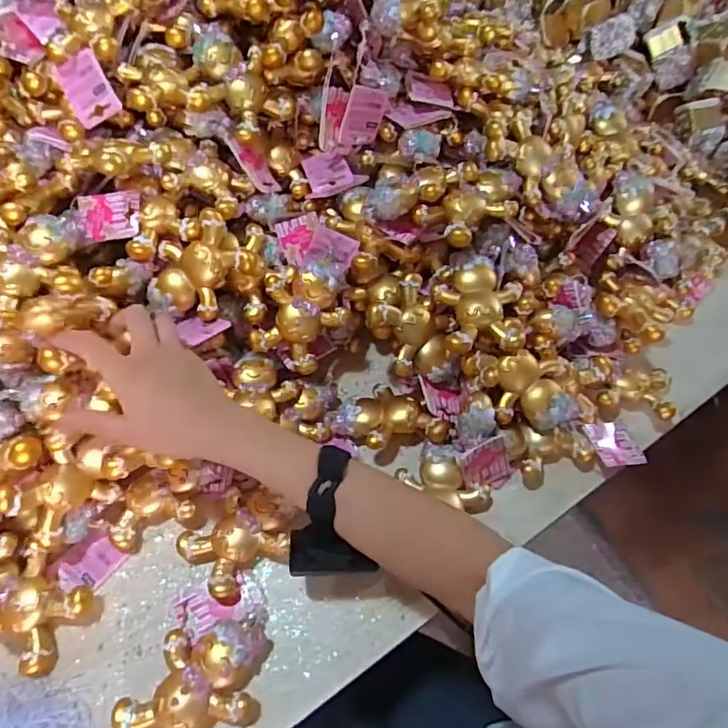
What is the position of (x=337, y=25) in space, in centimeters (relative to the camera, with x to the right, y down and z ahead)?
(-2.7, -34.4, 53.1)

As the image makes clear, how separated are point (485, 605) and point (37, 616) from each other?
356 millimetres

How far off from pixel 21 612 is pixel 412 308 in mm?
416

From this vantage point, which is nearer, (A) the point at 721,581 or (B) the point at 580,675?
(B) the point at 580,675

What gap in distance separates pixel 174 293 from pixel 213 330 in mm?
58

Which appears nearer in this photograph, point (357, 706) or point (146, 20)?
point (357, 706)

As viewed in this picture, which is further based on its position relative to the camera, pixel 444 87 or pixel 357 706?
pixel 444 87

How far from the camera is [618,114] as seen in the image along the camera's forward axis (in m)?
0.656

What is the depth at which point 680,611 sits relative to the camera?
1010mm

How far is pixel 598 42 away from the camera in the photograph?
758 millimetres

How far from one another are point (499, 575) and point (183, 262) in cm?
37.9

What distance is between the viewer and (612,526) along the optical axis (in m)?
1.141

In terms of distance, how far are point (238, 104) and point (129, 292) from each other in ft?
0.714

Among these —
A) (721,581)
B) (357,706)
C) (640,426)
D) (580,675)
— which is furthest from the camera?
(721,581)

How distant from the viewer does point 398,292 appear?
0.515 m

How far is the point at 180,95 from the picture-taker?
0.506m

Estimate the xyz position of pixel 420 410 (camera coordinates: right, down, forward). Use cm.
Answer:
(5.6, 4.6, 51.5)

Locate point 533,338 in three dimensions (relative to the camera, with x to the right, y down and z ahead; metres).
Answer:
(0.170, -0.026, 0.526)

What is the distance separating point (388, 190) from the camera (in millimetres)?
499

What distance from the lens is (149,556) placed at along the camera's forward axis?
0.471 metres

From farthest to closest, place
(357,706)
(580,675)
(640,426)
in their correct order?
(640,426) > (357,706) > (580,675)

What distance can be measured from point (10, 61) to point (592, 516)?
4.237 feet

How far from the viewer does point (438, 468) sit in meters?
0.505
